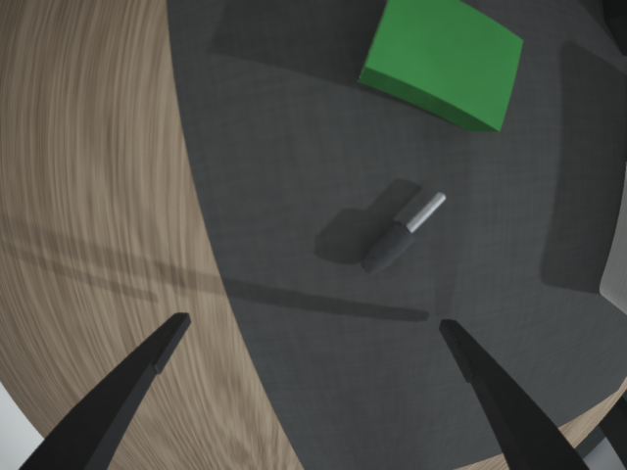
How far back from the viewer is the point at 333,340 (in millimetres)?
116

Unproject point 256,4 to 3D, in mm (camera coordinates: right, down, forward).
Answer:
(-20, -82, 74)

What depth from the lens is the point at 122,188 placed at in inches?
3.90

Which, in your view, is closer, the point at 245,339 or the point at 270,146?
the point at 270,146

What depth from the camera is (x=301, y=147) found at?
0.091 metres

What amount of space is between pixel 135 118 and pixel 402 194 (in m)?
0.107

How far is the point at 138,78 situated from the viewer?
0.084 meters

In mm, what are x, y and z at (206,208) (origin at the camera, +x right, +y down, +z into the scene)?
(-40, -10, 100)

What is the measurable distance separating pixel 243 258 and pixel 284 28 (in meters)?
0.086

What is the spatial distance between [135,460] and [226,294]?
306mm

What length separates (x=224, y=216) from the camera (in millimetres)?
101

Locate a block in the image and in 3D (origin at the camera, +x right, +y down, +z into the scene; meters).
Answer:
(445, 61), at (0.037, -0.048, 0.061)

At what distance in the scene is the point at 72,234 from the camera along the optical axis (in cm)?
10.8

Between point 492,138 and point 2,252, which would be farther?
point 2,252

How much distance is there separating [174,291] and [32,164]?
11.6 cm

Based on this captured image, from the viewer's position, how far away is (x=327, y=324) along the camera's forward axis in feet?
0.373

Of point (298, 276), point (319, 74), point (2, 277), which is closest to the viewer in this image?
point (319, 74)

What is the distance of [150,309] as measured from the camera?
0.118 m
